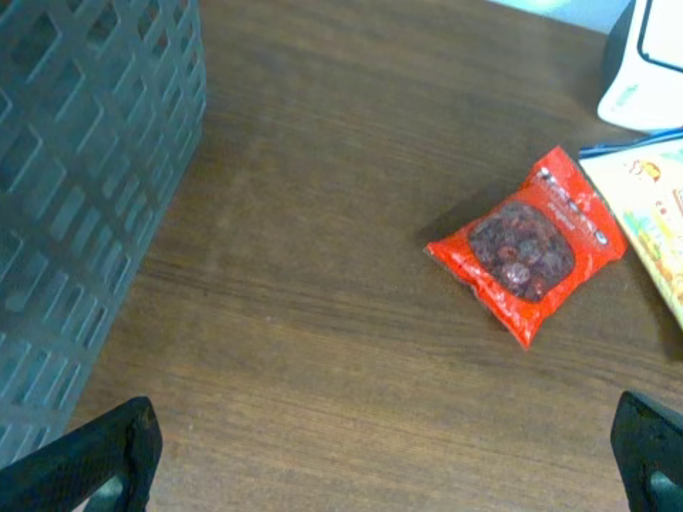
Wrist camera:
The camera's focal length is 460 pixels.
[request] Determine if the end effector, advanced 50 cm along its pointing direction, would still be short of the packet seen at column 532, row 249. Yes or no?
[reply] No
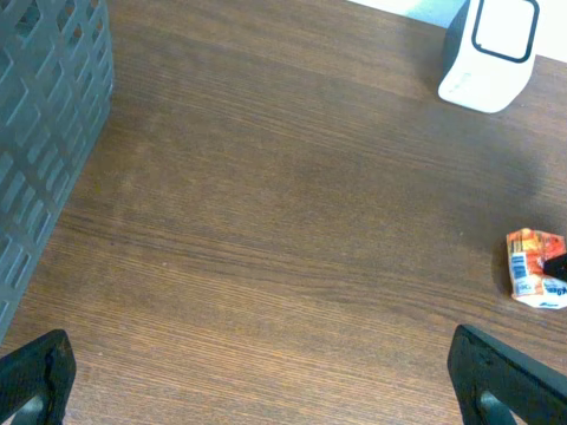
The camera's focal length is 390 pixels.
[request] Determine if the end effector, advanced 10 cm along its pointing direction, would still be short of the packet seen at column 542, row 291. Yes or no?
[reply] Yes
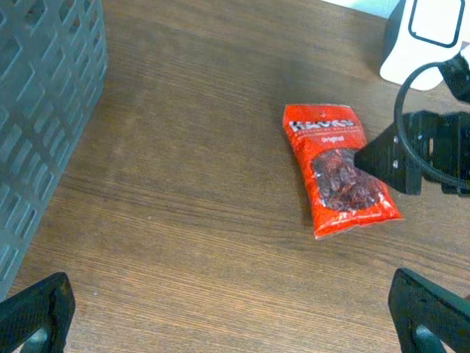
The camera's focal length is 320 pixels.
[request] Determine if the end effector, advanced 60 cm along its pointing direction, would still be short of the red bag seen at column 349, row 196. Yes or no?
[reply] No
